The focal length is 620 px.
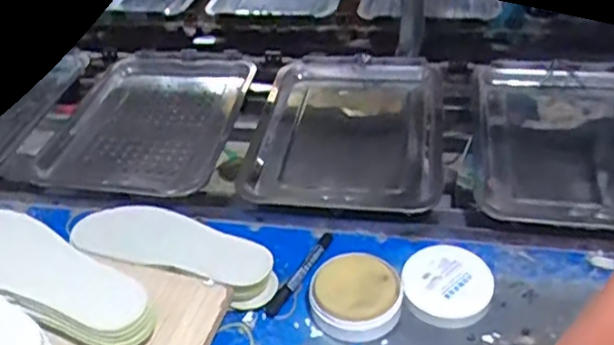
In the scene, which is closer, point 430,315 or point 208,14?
point 430,315

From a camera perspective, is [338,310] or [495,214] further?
[495,214]

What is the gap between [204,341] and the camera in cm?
66.5

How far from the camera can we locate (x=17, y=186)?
0.95m

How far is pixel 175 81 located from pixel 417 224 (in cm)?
54.4

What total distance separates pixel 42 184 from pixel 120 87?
29.4 cm

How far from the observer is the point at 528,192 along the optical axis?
162.3 centimetres

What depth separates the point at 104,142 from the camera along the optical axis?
99.2 centimetres

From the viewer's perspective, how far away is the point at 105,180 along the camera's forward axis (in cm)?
90.9

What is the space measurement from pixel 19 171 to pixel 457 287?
26.63 inches

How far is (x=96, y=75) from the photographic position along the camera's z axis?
1.23 meters

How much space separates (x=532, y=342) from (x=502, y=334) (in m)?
0.03

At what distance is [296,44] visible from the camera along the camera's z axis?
1320mm

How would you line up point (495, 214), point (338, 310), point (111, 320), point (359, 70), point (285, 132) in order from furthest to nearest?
point (359, 70), point (285, 132), point (495, 214), point (338, 310), point (111, 320)

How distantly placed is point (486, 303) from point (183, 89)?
25.88 inches

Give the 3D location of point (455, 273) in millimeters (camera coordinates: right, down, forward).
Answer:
(178, 121, 746)

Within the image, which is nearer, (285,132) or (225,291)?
(225,291)

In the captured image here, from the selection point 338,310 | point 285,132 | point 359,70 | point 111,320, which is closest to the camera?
point 111,320

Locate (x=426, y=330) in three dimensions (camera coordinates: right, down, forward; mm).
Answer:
(135, 178, 705)

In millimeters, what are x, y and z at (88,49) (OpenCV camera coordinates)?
(-436, -246, 1246)

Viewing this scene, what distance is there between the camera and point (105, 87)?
1.13 meters

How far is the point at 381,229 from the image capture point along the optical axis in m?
0.85

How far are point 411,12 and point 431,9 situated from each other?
1.306 ft
